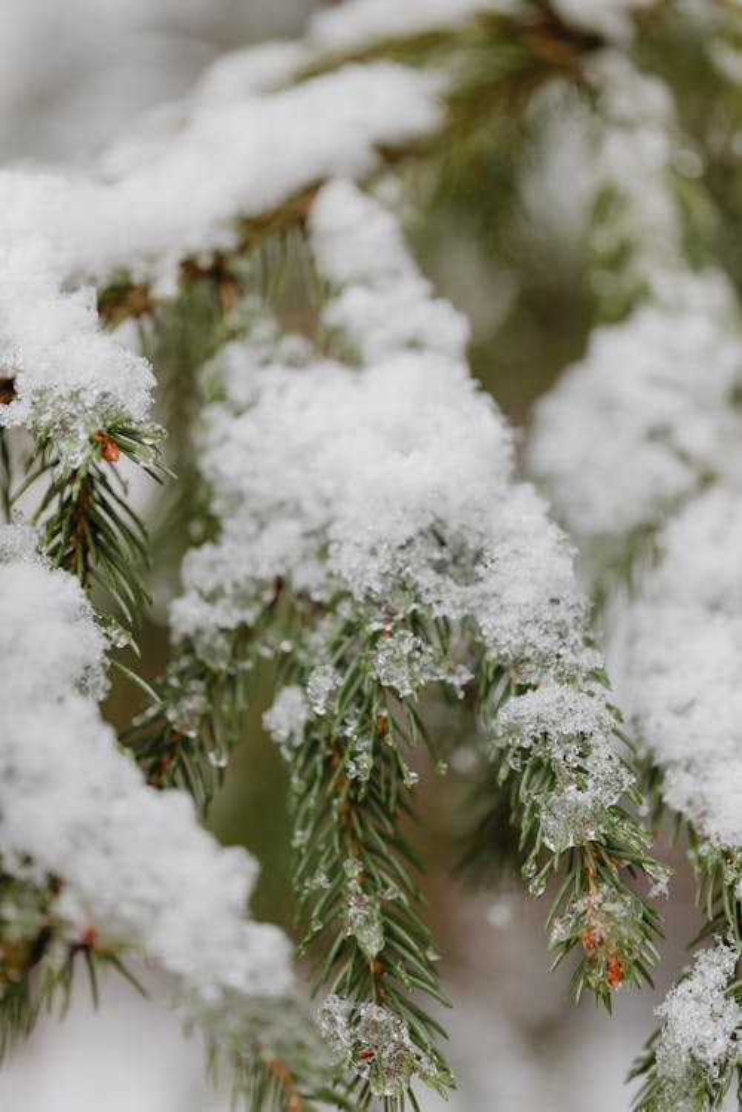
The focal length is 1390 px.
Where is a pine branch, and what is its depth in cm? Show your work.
Position in the image: (576, 862)
Edge pixels: (490, 666), (635, 986)
Apparent span = sqrt((635 - 490)**2 + (986 - 666)**2) = 351 px
Real span ~ 7.0 cm
Depth = focal length * real span / apparent span = 1390 * 7.0 / 351 = 27.7 cm
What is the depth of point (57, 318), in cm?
29.1
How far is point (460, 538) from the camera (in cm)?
31.2
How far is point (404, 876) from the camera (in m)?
0.288
